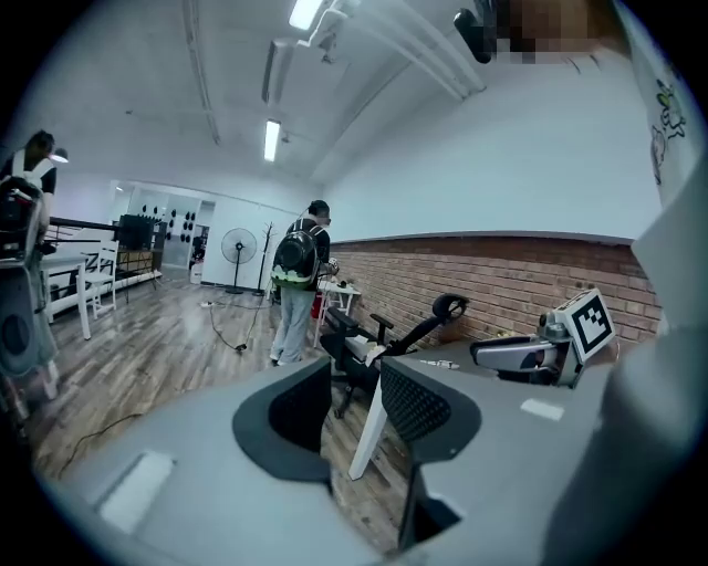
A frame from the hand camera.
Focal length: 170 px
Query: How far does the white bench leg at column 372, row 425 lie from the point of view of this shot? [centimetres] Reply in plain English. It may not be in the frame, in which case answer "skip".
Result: Approximately 49 cm.
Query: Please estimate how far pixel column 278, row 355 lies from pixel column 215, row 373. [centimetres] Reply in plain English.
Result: About 58 cm, straight-line.
